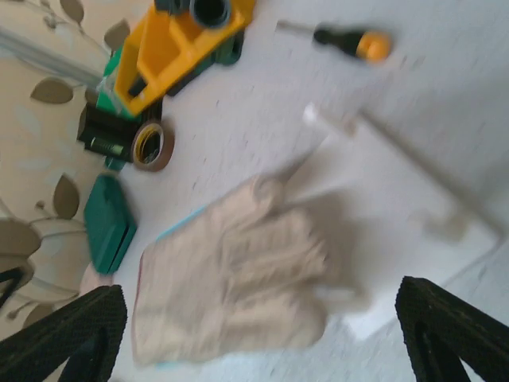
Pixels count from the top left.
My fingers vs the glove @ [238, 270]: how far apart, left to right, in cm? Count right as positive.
-1.4

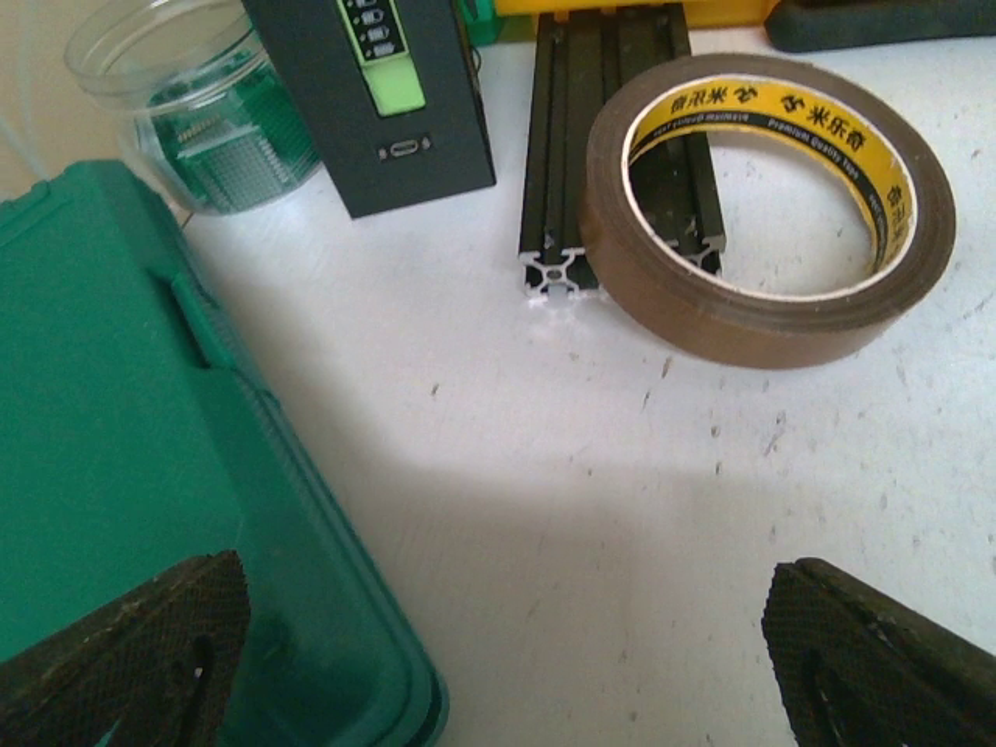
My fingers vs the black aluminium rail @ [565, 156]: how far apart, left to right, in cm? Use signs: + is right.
+1.7

